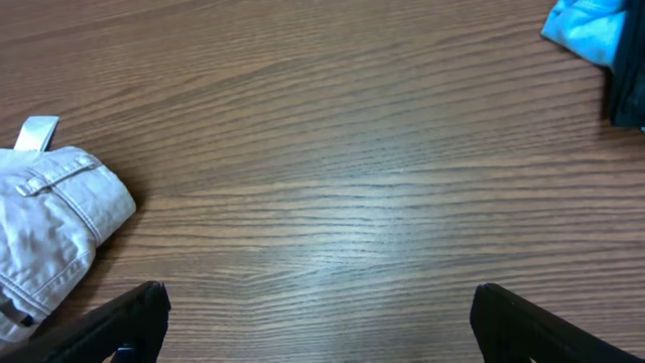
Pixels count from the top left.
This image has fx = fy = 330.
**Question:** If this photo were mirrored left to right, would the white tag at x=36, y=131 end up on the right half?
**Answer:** yes

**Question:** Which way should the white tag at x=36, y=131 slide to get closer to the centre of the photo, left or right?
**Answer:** right

